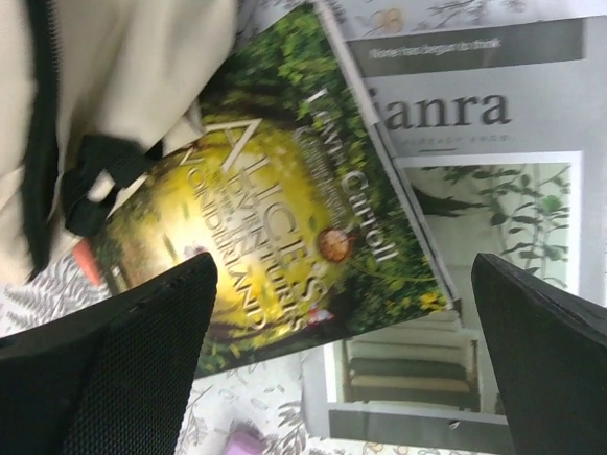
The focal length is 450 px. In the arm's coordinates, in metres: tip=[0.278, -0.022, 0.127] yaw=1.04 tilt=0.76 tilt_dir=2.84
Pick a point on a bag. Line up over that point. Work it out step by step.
Bag: at (49, 84)
Where the gripper would land: (374, 232)
Gap right in the image ≈ -0.117 m
Gap up in the image ≈ 0.063 m
Image right, in the arm's axes = (cos(yaw), sin(yaw)) = (cos(1.04), sin(1.04)) = (0.506, 0.862)
Image up, in the arm's axes = (-sin(yaw), cos(yaw)) = (-0.862, 0.506)
Move = gap right * image right + gap up * image up = -0.117 * (0.506, 0.862) + 0.063 * (-0.862, 0.506) = (-0.114, -0.069) m
Goal = tip + move = (0.278, -0.022) + (-0.114, -0.069) = (0.164, -0.091) m
Length of the move = sqrt((-0.114)^2 + (-0.069)^2) = 0.133 m
Lined up before the move (within 0.02 m)? 0.133 >= 0.02, so no
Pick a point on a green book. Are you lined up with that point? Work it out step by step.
Green book: at (280, 196)
Where the gripper would land: (374, 232)
Gap right in the image ≈ -0.050 m
Gap up in the image ≈ 0.014 m
Image right, in the arm's axes = (cos(yaw), sin(yaw)) = (cos(1.04), sin(1.04)) = (0.506, 0.862)
Image up, in the arm's axes = (-sin(yaw), cos(yaw)) = (-0.862, 0.506)
Move = gap right * image right + gap up * image up = -0.050 * (0.506, 0.862) + 0.014 * (-0.862, 0.506) = (-0.037, -0.036) m
Goal = tip + move = (0.278, -0.022) + (-0.037, -0.036) = (0.241, -0.058) m
Length of the move = sqrt((-0.037)^2 + (-0.036)^2) = 0.052 m
Lined up (within 0.02 m)? 0.052 >= 0.02, so no
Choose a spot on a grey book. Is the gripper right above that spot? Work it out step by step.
Grey book: at (489, 94)
Where the gripper would land: (374, 232)
Gap right in the image ≈ 0.050 m
Gap up in the image ≈ 0.063 m
Image right, in the arm's axes = (cos(yaw), sin(yaw)) = (cos(1.04), sin(1.04)) = (0.506, 0.862)
Image up, in the arm's axes = (-sin(yaw), cos(yaw)) = (-0.862, 0.506)
Move = gap right * image right + gap up * image up = 0.050 * (0.506, 0.862) + 0.063 * (-0.862, 0.506) = (-0.029, 0.075) m
Goal = tip + move = (0.278, -0.022) + (-0.029, 0.075) = (0.249, 0.053) m
Length of the move = sqrt((-0.029)^2 + 0.075^2) = 0.080 m
Lined up (within 0.02 m)? 0.080 >= 0.02, so no
